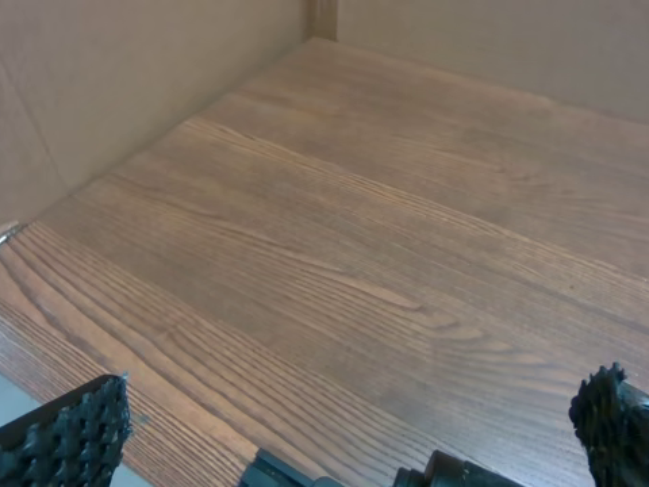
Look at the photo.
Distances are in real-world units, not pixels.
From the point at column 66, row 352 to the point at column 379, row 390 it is 302 millimetres.
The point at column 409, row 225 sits 543 millimetres from the camera.
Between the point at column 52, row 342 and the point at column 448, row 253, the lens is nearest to the point at column 52, row 342.
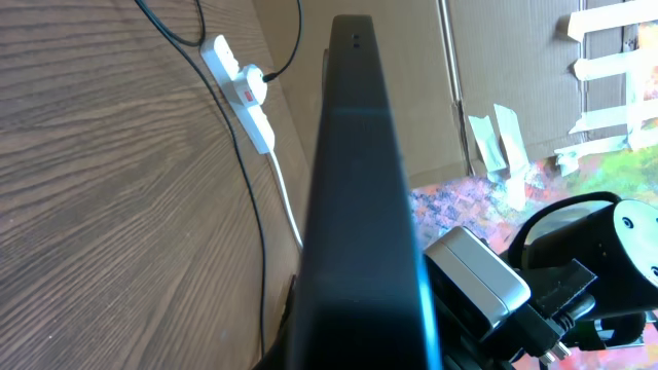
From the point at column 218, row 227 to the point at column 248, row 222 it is 86 millimetres.
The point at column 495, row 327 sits 139 millimetres from the camera.
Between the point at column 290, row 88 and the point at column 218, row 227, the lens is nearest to the point at column 218, row 227.
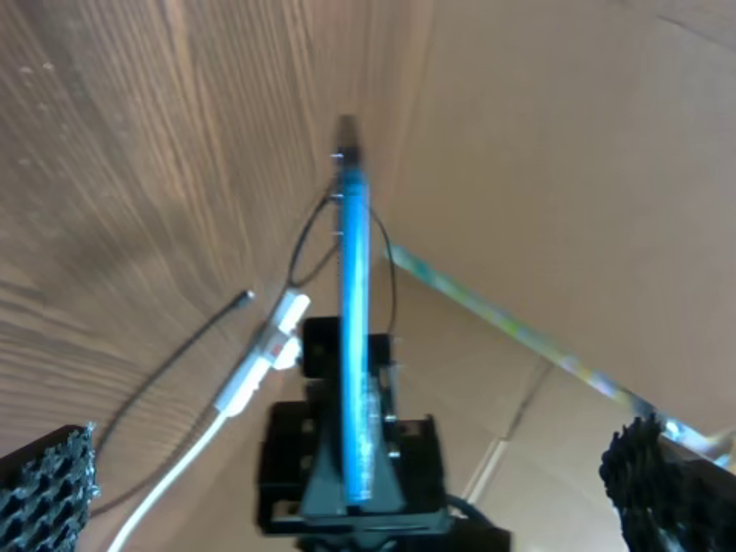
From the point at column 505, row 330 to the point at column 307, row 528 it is 971 millimetres.
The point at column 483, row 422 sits 1072 millimetres from the camera.
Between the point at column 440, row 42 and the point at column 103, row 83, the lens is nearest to the point at column 103, row 83.
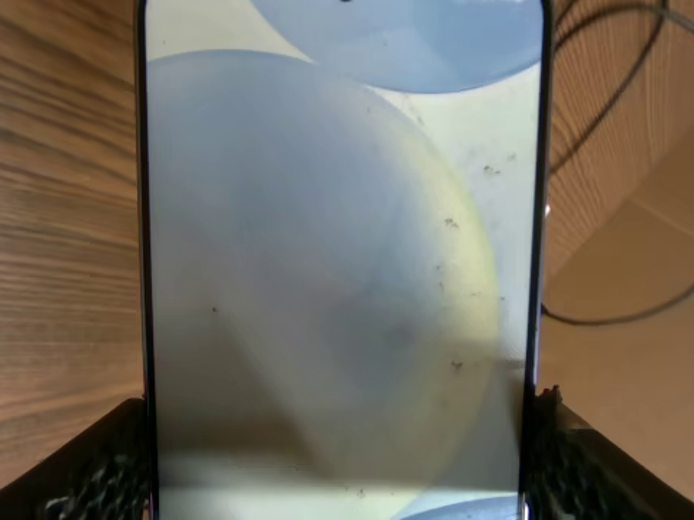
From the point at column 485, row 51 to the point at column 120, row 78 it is 124 millimetres.
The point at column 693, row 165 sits 703 millimetres from the camera.
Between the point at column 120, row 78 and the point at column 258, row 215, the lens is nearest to the point at column 258, row 215.
